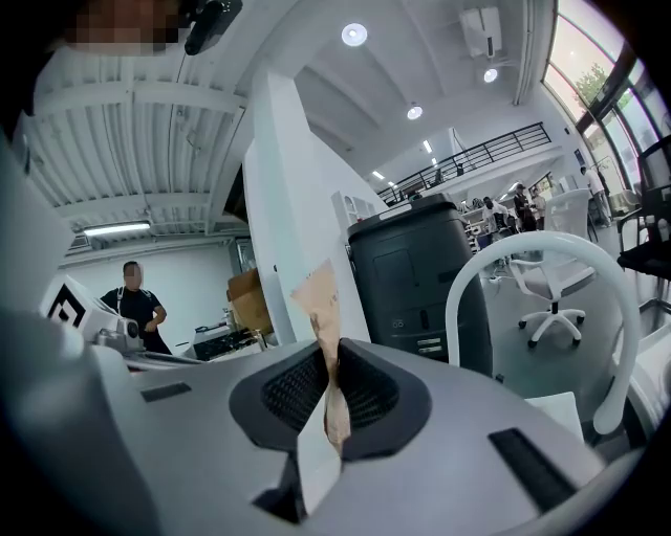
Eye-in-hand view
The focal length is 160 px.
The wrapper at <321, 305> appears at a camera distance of 10 cm.
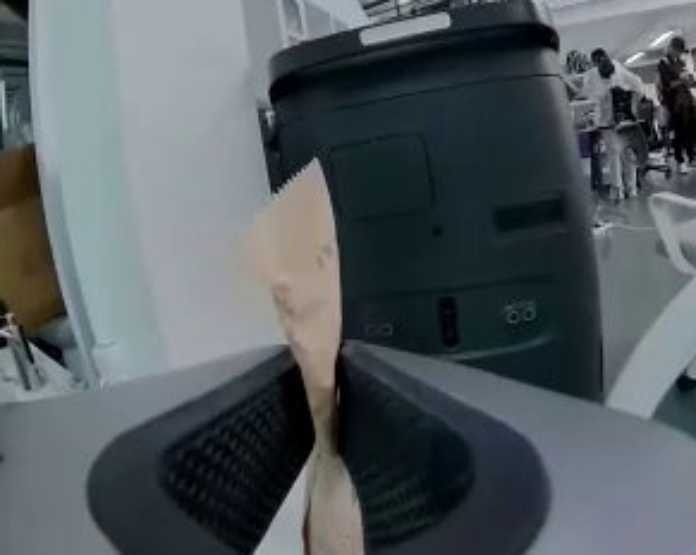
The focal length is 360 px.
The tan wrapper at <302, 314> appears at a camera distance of 10 cm.
